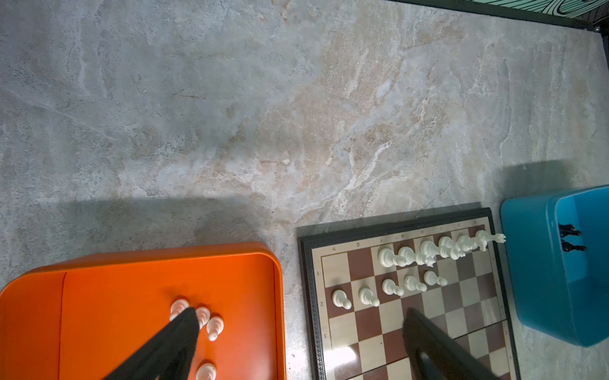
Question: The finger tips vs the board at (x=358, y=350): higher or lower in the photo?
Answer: Higher

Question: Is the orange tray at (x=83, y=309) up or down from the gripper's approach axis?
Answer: Down

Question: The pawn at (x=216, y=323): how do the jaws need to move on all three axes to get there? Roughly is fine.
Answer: Left: 79 mm, down: 108 mm, forward: 72 mm

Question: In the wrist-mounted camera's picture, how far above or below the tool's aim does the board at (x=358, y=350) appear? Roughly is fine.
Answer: Down: 161 mm

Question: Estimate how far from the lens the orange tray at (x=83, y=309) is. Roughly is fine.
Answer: 188 mm

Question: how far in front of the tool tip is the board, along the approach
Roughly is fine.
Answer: 77 mm

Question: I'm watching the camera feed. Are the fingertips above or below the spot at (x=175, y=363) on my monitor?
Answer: Above

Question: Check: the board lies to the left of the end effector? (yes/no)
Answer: No

